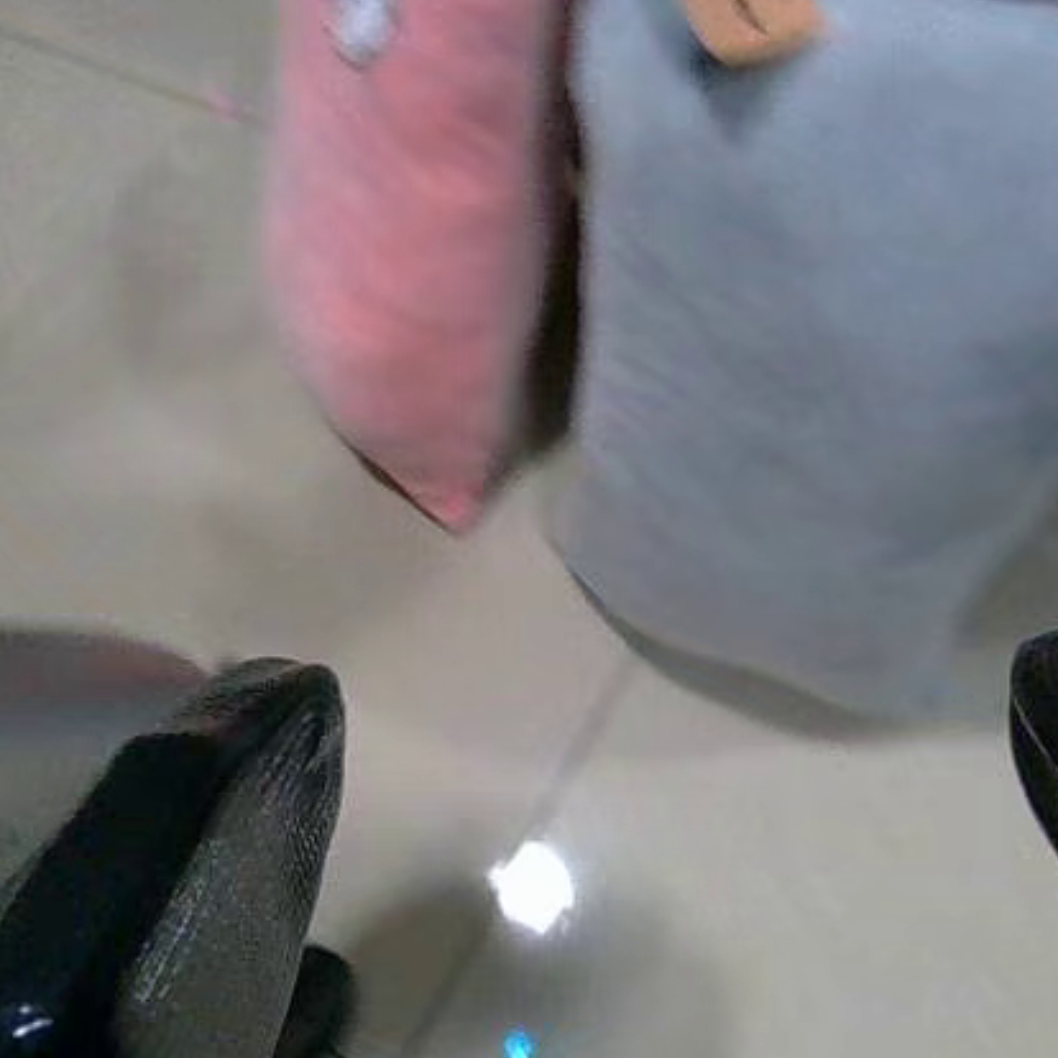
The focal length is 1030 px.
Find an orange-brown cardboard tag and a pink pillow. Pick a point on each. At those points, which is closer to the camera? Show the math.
Orange-brown cardboard tag: at (750, 16), depth: about 31.6 cm
Pink pillow: at (415, 169), depth: about 49.9 cm
Depths: 31.6 < 49.9
Answer: orange-brown cardboard tag
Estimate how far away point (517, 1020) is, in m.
0.563
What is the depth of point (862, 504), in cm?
39.4
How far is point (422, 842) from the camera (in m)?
0.600
